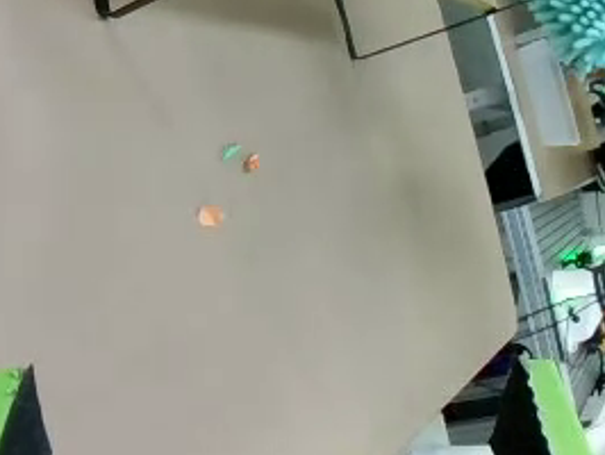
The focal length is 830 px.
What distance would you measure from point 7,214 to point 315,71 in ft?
1.36

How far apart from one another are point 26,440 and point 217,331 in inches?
16.24

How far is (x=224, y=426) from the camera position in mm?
522

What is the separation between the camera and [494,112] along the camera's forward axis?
201.0 centimetres

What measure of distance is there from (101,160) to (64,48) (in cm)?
6.9

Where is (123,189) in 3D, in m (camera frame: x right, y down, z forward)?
(-0.106, -0.022, 0.482)

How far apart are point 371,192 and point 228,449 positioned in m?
0.36

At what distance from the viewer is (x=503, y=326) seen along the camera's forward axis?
3.660ft

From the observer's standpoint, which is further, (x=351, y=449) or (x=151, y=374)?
(x=351, y=449)

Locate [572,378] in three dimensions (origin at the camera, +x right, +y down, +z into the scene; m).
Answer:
(0.710, 0.404, 2.075)

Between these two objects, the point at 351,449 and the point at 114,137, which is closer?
the point at 114,137

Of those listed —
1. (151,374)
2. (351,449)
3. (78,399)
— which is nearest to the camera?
(78,399)

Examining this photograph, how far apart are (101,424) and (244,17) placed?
36.9cm

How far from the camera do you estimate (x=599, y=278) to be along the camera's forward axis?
2.13 meters

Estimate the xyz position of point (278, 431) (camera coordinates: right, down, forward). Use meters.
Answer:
(-0.015, 0.145, 0.576)

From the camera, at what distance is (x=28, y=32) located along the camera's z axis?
435 millimetres

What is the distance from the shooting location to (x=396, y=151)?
0.90 meters

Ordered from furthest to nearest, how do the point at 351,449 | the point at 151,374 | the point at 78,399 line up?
1. the point at 351,449
2. the point at 151,374
3. the point at 78,399

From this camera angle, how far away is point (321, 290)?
2.214 feet

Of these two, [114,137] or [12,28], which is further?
[114,137]

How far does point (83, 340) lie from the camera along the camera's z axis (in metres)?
0.43

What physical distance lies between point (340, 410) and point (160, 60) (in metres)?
0.31

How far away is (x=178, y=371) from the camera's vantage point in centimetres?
49.4
